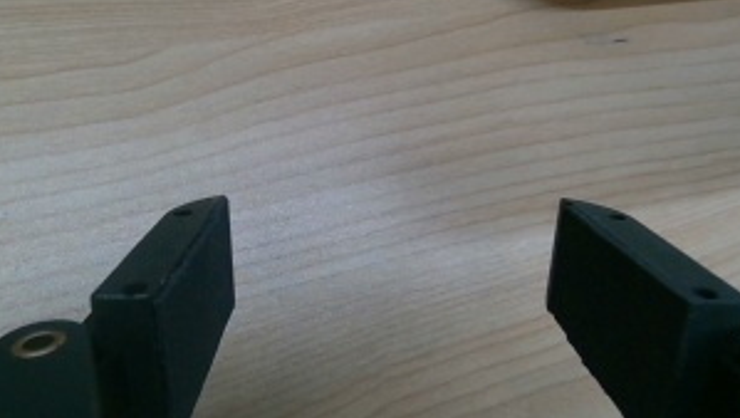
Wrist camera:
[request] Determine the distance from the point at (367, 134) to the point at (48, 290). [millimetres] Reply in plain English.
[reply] The direct distance between the point at (367, 134) and the point at (48, 290) works out to 91 mm.
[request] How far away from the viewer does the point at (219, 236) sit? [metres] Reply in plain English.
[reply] The camera sees the point at (219, 236) at a depth of 0.090 m.
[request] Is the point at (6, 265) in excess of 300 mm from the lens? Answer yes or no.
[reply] No.
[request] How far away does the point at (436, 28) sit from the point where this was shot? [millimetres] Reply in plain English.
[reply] The camera is separated from the point at (436, 28) by 179 mm.
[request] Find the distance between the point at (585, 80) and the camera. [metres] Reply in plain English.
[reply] The camera is separated from the point at (585, 80) by 0.182 m.
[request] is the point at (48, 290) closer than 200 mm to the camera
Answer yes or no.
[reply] Yes.
